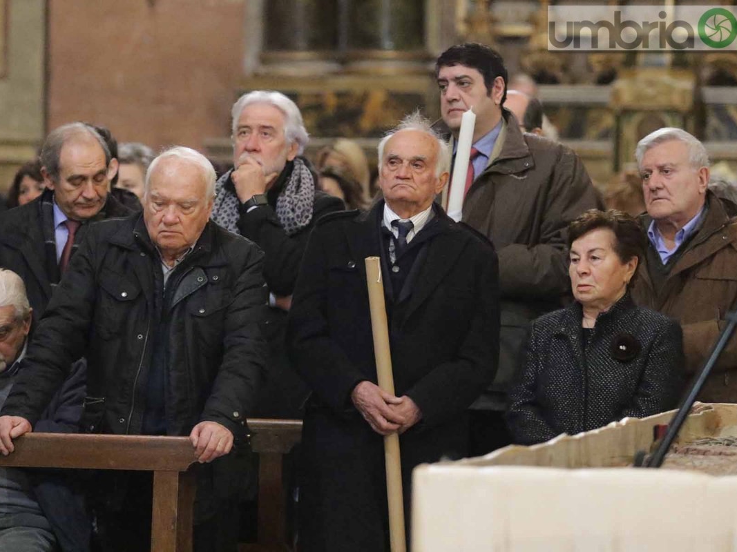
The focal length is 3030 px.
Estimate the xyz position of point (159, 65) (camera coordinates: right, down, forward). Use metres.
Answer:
(-1.61, -1.62, 23.40)

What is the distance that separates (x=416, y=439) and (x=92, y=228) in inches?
48.7

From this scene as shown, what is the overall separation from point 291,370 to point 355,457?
186cm

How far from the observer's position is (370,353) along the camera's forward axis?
30.6 feet

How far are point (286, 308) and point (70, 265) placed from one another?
1746 millimetres

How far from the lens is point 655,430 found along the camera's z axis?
716 centimetres

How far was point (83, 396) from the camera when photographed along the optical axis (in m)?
9.63

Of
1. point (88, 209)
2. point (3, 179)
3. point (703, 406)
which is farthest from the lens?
point (3, 179)

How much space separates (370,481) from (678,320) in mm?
1258

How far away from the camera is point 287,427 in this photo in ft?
33.5

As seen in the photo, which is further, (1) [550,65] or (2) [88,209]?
(1) [550,65]

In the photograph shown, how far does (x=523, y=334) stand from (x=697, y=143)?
90cm

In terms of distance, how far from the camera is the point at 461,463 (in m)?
5.44

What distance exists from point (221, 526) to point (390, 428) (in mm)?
851

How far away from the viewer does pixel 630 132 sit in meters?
23.4

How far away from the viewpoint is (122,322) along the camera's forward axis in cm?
922

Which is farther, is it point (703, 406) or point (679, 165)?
point (679, 165)

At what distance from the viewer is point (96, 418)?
925 cm

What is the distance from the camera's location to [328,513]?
9226 millimetres

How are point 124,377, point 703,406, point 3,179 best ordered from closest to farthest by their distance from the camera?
point 703,406 → point 124,377 → point 3,179

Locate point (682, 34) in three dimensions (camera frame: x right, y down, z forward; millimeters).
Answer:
(2667, -2049, 25746)

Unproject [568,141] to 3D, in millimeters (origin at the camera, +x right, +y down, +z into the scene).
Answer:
(1566, -1059, 23788)
